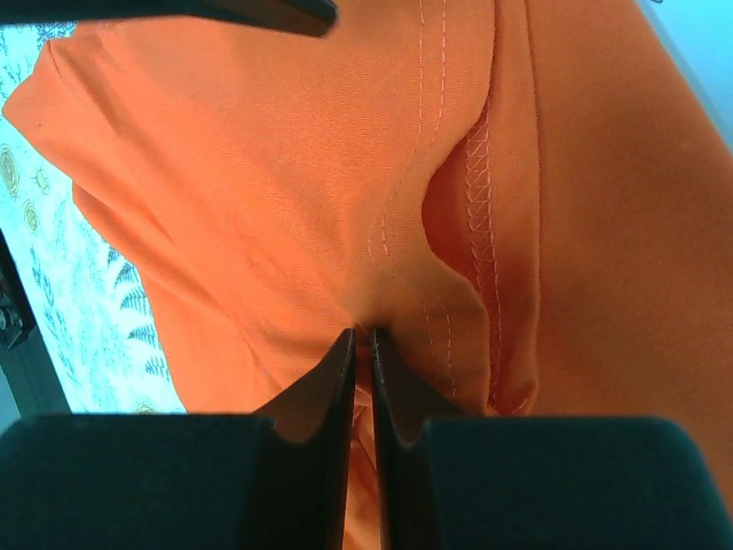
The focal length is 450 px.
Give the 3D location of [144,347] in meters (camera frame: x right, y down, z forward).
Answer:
(-0.125, 0.038, 0.253)

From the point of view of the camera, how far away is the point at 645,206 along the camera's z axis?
3.86 inches

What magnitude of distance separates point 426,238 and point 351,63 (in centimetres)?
5.8

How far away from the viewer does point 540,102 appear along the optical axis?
0.106m

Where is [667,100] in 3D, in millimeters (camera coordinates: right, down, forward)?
(63, -38, 93)

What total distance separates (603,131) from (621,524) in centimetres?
9.4

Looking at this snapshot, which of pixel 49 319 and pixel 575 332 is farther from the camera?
pixel 49 319

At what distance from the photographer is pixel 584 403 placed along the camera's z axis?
0.367 ft

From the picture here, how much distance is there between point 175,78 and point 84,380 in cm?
24.2

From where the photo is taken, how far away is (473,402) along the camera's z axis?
0.383 ft

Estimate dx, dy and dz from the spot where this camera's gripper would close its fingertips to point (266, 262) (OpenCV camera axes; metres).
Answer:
(-0.034, -0.025, 0.011)

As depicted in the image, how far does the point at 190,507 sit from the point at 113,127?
194 mm

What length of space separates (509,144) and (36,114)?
0.227 metres

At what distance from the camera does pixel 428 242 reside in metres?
0.122

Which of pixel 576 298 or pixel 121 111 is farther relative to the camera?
pixel 121 111

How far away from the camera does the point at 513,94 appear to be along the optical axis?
10.7 centimetres

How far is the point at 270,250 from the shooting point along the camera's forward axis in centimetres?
15.8

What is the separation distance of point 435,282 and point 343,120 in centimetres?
5.7

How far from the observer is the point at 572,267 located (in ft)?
0.354

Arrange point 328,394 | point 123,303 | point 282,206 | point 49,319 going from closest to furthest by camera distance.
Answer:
point 328,394
point 282,206
point 123,303
point 49,319

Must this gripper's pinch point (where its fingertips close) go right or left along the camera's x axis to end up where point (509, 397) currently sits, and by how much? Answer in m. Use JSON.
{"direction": "right", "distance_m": 0.038}

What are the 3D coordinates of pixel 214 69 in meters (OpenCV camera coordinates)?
(-0.054, -0.074, 0.158)

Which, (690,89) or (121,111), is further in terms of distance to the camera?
(121,111)

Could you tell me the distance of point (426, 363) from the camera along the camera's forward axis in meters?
0.125

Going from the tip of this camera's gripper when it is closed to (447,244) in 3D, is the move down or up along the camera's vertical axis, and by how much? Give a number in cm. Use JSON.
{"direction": "up", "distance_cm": 2.9}

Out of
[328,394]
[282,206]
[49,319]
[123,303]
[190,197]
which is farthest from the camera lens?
[49,319]

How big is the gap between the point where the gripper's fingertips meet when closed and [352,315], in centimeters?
1.0
